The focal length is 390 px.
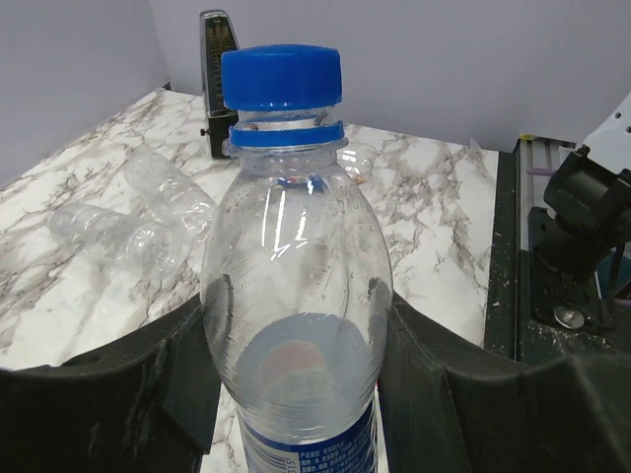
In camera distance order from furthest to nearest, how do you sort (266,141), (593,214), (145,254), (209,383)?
(145,254) → (593,214) → (209,383) → (266,141)

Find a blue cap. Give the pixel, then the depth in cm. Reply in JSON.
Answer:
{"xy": [281, 77], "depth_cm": 8.4}

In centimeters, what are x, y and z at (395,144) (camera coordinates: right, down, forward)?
(13.6, -16.9, 67.5)

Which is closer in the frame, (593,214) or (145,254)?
(593,214)

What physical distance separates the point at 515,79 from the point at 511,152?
13.5cm

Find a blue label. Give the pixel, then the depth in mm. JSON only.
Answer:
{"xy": [317, 453], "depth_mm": 108}

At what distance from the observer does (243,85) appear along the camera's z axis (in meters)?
0.087

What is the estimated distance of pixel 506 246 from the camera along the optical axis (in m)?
0.509

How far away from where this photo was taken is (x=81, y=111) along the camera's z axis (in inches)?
26.93

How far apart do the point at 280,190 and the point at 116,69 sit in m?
0.803

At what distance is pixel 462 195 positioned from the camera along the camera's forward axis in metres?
0.573

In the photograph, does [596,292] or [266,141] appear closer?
[266,141]

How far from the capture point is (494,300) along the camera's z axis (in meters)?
0.450

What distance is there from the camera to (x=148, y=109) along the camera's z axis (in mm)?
763

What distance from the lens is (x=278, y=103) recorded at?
8.6 centimetres

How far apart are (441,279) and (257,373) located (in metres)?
0.395

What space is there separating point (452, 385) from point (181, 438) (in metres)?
0.066

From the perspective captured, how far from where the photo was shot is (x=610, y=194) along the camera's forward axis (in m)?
0.351

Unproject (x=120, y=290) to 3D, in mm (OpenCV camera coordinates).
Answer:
(-228, 57, 444)
